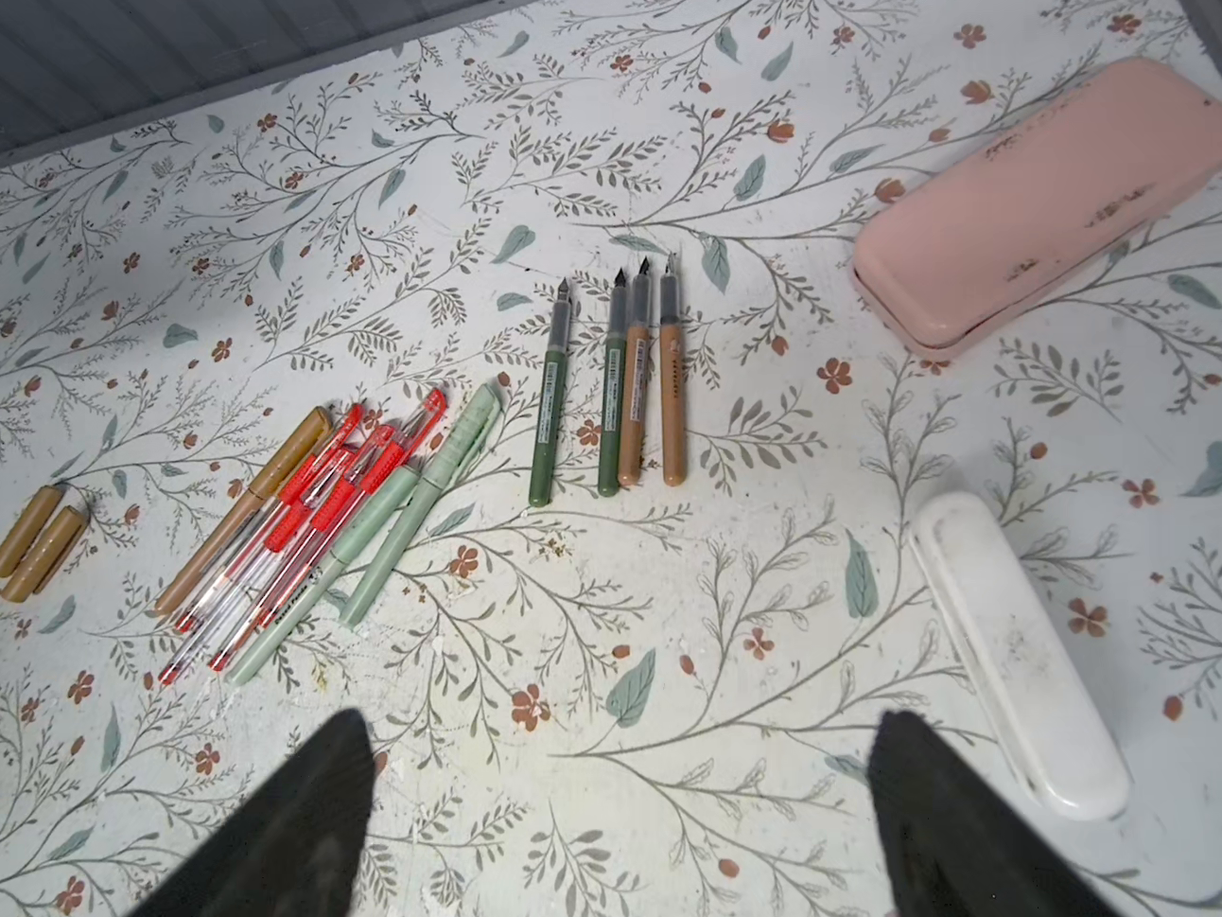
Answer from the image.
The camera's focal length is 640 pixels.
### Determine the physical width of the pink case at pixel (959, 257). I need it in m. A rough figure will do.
0.07

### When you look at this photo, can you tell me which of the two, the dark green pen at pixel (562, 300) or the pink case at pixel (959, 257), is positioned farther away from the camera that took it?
dark green pen

